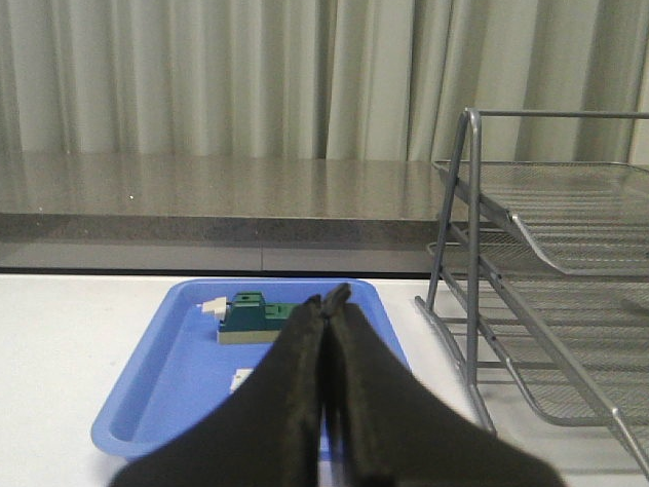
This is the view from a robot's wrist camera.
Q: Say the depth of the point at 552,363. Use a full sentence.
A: Looking through the camera, the point at 552,363 is about 0.52m away.
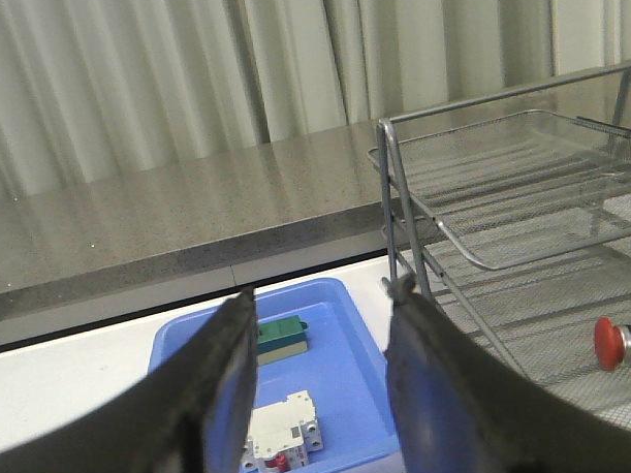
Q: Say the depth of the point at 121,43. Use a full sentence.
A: Looking through the camera, the point at 121,43 is about 1.17m away.
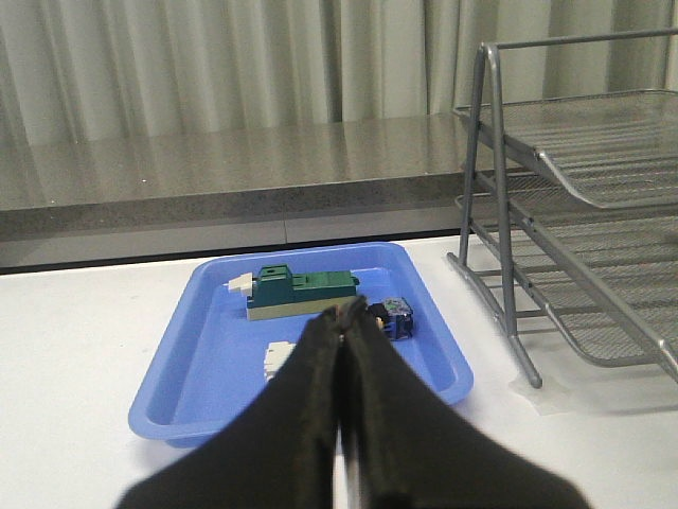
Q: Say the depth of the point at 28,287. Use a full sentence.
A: Looking through the camera, the point at 28,287 is about 0.69m away.
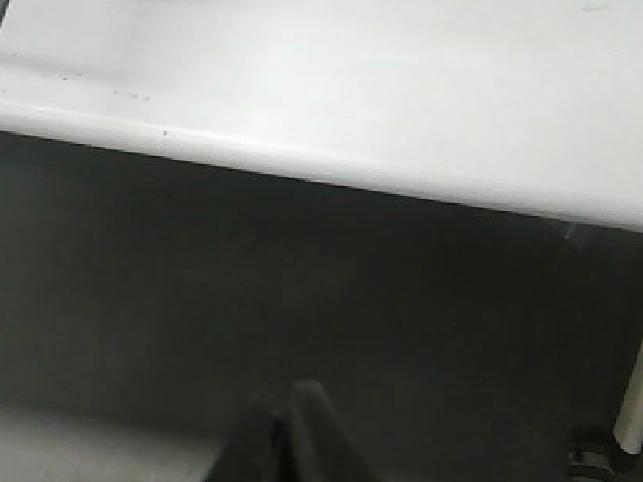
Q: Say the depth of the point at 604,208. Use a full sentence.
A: Looking through the camera, the point at 604,208 is about 0.41m away.
